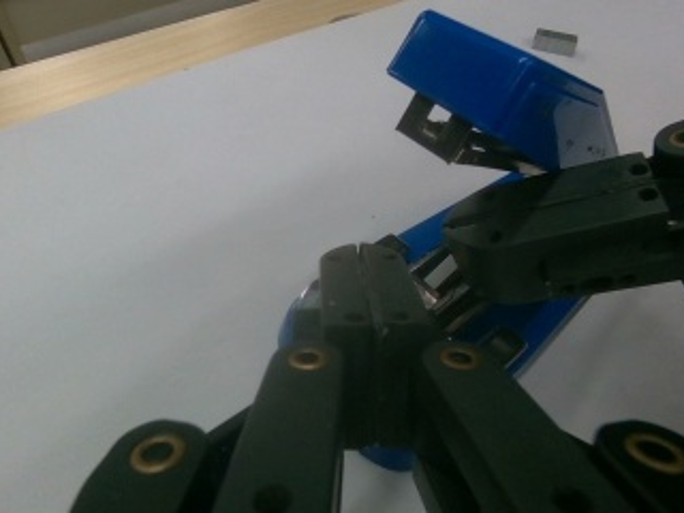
What's the camera's distance to the point at x=210, y=351? Answer: Along the camera's viewing axis, the point at x=210, y=351 is 13.7 cm out.
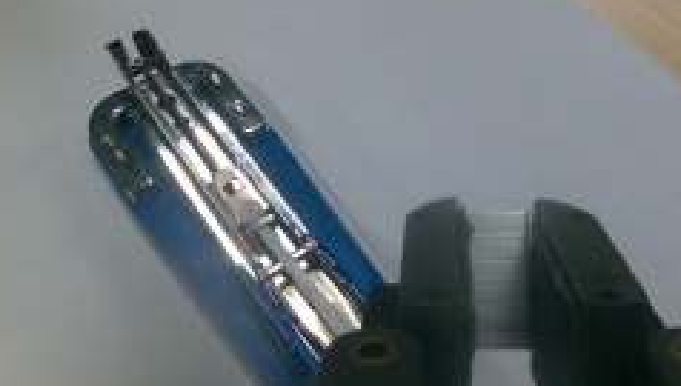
What's the camera's distance to the point at x=467, y=333? Answer: Along the camera's viewing axis, the point at x=467, y=333 is 7.3 cm out.
